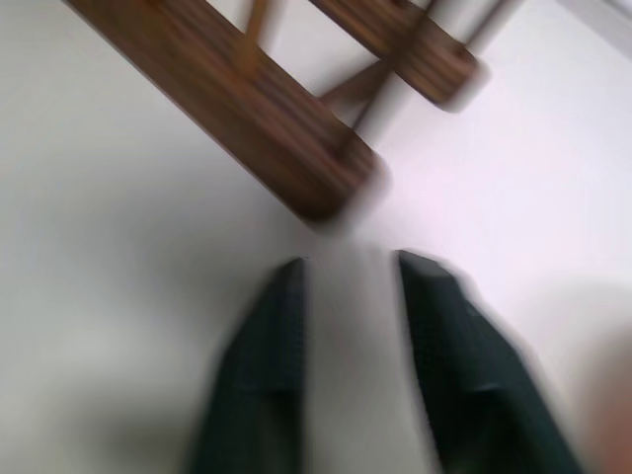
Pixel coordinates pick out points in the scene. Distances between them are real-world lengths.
The distance of the spot at (347, 15) from the spot at (350, 228) is about 109 millimetres.
The distance of the spot at (306, 221) from the spot at (422, 63) is about 99 millimetres.
The scene depth at the spot at (422, 63) is 170 millimetres.
The camera sees the spot at (350, 228) at a depth of 124 millimetres.
